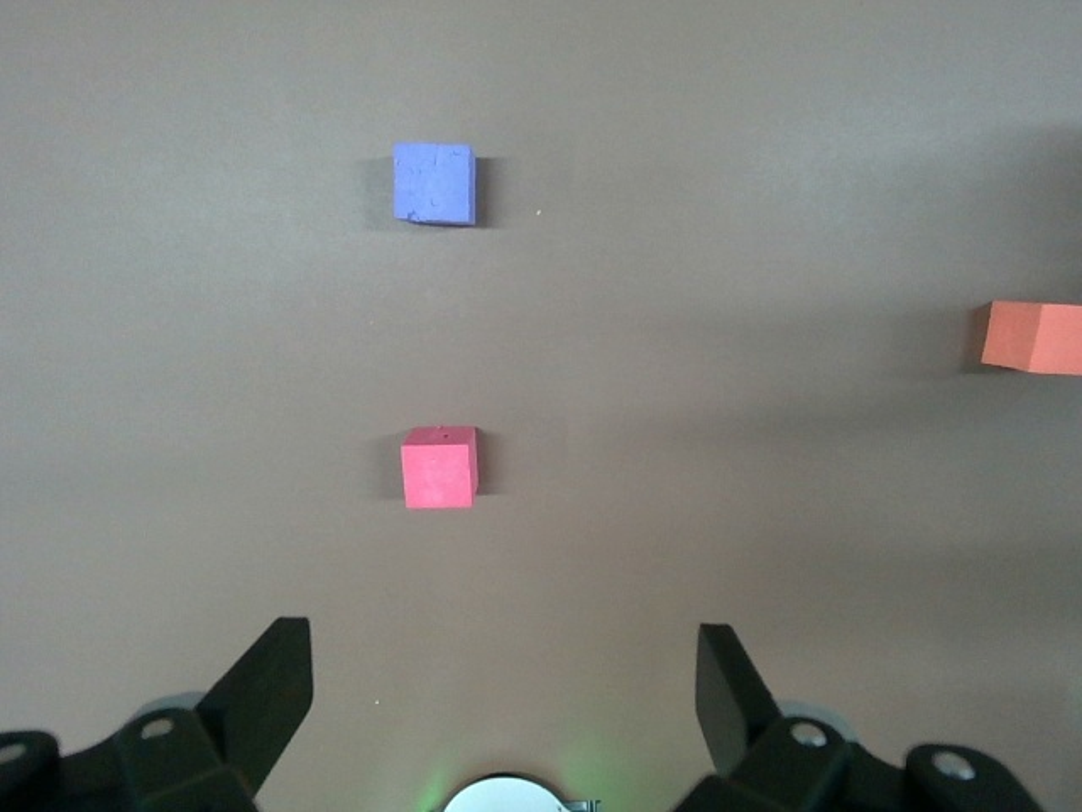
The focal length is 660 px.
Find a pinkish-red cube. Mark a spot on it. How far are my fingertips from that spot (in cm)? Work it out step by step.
Where the fingertips would meet: at (505, 661), depth ≈ 16.4 cm
Pinkish-red cube: at (440, 469), depth ≈ 58.1 cm
Ahead = object depth - fingertip depth = 58.1 - 16.4 = 41.7 cm
Right of the fingertips ≈ -8.3 cm
Down from the fingertips ≈ -1.3 cm
Straight-line distance = √(ahead² + right² + down²) = √(41.7² + (-8.3)² + (-1.3)²) = 42.5 cm
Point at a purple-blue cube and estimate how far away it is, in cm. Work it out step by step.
Pixel: (435, 183)
Opposite edges: (394, 183), (475, 183)
Apparent size = 475 - 394 = 81 px
Real size ≈ 6.5 cm
Distance = focal length × real size / apparent size = 660 × 6.5 / 81 = 53.0 cm
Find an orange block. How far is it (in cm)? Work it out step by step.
Pixel: (1033, 335)
Opposite edges: (1026, 371), (1029, 303)
Apparent size = √((1029 - 1026)² + (371 - 303)²) = 68 px
Real size ≈ 5.9 cm
Distance = focal length × real size / apparent size = 660 × 5.9 / 68 = 57.3 cm
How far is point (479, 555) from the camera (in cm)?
66.2
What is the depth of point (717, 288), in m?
0.60
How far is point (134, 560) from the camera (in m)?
0.66
